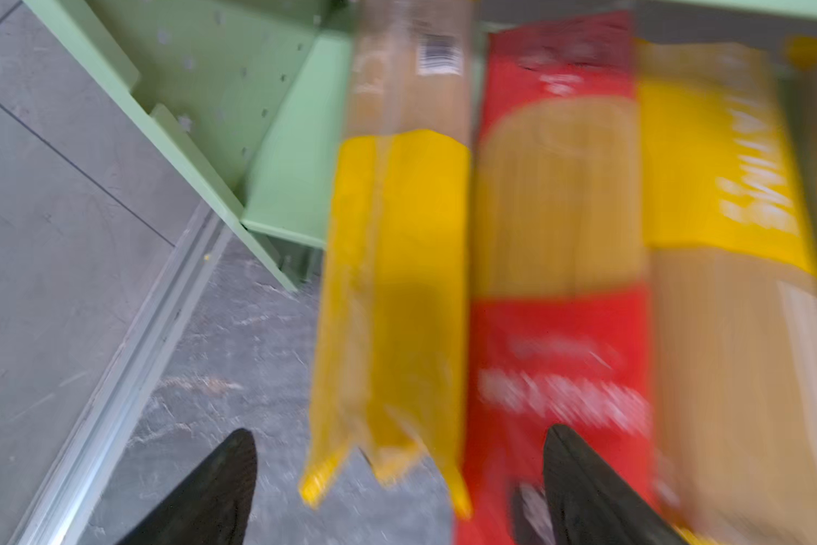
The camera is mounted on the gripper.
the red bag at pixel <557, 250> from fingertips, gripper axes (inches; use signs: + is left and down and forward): [-2.7, -0.5, 3.2]
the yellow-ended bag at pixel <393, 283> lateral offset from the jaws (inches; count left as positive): 0.1
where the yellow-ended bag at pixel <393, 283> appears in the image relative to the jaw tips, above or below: above
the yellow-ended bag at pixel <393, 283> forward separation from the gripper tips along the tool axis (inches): 2.8
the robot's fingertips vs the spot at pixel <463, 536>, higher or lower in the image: higher
